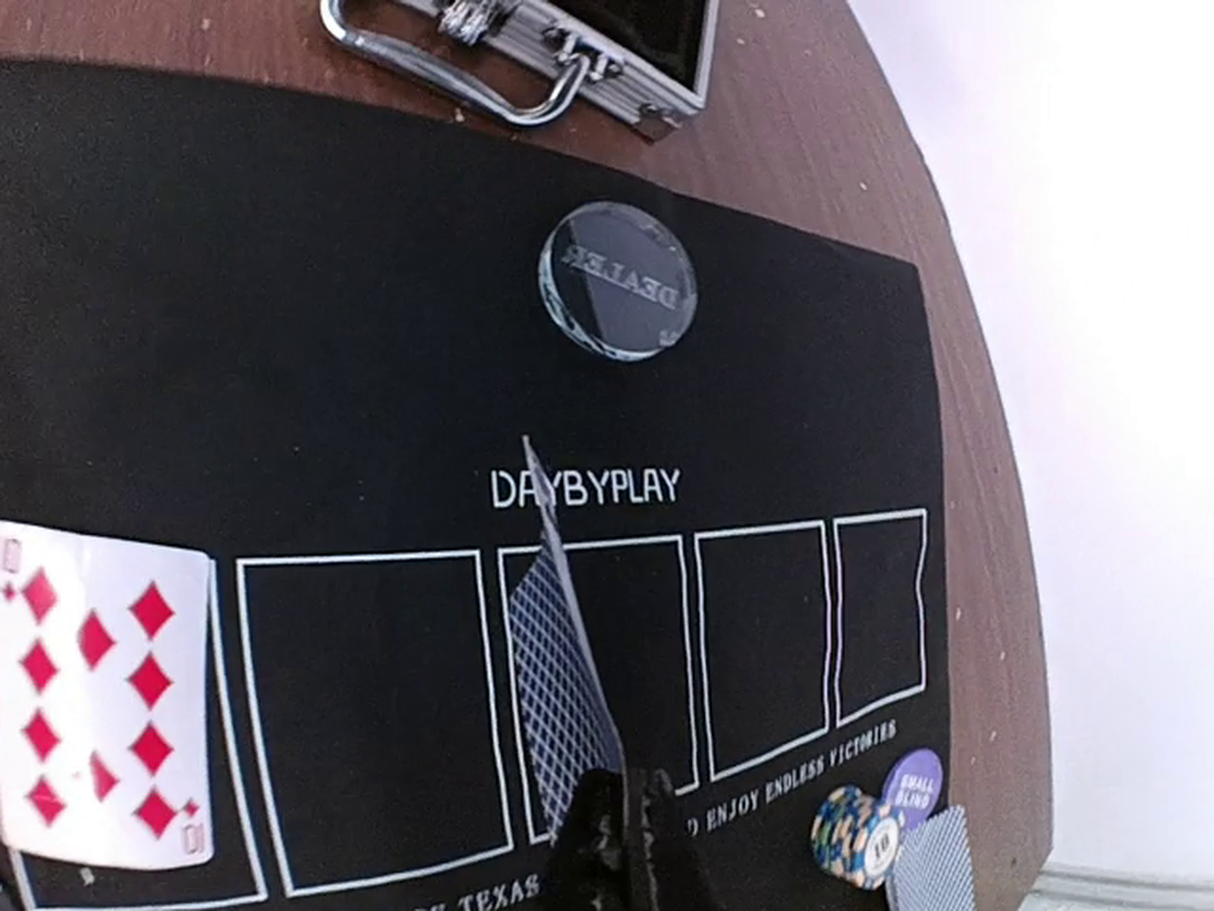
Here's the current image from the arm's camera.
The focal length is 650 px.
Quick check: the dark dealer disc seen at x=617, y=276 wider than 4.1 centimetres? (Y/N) Y
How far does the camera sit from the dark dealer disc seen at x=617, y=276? roughly 22.3 centimetres
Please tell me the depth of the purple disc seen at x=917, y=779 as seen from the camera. roughly 28.6 centimetres
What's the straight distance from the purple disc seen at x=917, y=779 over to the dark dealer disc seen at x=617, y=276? roughly 29.2 centimetres
